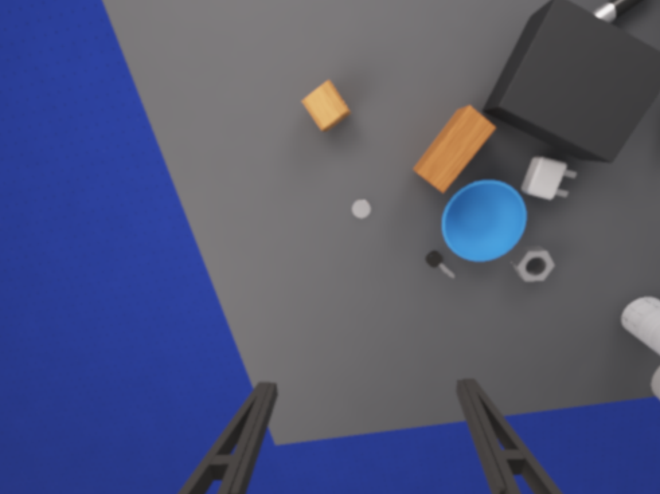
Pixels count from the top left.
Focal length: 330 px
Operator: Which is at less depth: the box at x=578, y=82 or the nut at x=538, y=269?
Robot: The box.
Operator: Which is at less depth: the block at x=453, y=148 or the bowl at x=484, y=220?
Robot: The block.
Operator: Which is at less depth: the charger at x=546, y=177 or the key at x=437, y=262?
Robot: The charger.
